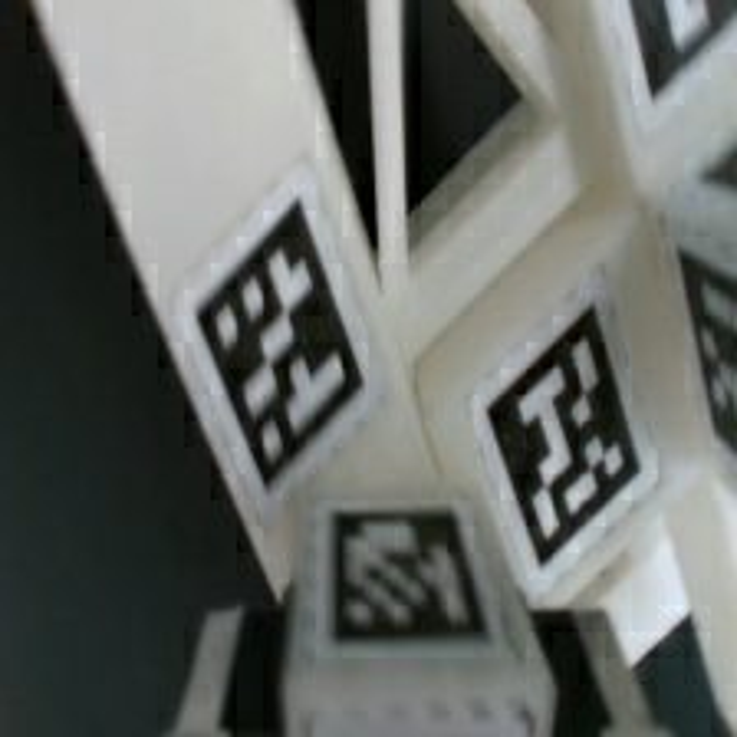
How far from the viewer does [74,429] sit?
0.183m

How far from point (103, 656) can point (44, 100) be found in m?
0.117

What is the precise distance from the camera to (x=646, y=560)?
0.587 feet

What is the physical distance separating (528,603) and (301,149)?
0.061m

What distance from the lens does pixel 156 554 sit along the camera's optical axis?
19.5cm

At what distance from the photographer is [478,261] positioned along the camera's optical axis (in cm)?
9.3

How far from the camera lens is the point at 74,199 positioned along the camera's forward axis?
0.168 m

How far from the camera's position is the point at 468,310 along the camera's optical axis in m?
0.095

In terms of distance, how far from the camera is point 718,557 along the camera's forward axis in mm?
102

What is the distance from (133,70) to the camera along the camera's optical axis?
0.254ft

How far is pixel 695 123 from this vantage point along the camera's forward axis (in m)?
0.081

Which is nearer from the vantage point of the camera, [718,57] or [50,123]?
[718,57]

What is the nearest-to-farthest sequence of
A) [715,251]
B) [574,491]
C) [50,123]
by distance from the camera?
[715,251]
[574,491]
[50,123]

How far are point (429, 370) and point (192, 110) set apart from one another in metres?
0.046

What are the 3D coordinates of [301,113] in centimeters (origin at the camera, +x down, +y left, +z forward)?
(-2.1, 1.1, 7.9)

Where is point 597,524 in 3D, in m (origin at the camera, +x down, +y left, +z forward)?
(0.016, -0.040, 0.093)

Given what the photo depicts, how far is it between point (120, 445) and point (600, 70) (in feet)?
0.549

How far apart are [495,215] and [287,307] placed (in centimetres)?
3.8

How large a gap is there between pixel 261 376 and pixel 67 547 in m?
0.148

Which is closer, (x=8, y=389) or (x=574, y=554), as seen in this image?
(x=574, y=554)

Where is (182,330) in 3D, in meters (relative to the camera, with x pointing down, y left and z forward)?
(-0.003, 0.031, 0.084)

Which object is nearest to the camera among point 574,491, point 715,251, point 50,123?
point 715,251
